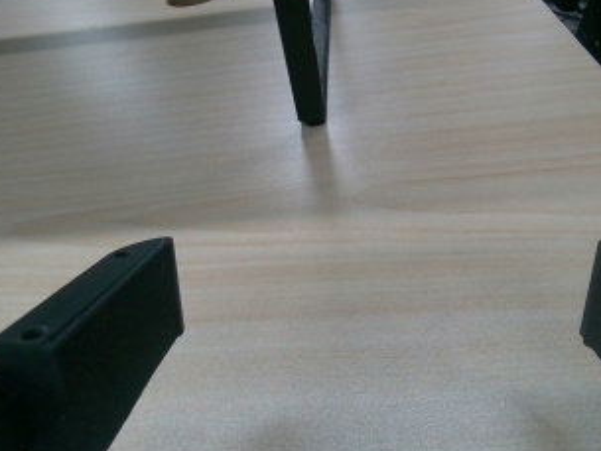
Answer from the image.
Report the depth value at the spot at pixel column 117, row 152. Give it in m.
Approximately 0.277 meters
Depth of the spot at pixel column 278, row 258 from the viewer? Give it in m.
Approximately 0.200 meters
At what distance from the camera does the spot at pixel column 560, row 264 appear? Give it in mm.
Approximately 172 millimeters
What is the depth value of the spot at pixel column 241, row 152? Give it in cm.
Approximately 25.8 centimeters
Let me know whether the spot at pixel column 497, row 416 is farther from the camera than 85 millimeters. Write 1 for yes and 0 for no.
1
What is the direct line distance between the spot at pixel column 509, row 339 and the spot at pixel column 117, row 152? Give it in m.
Approximately 0.244 meters
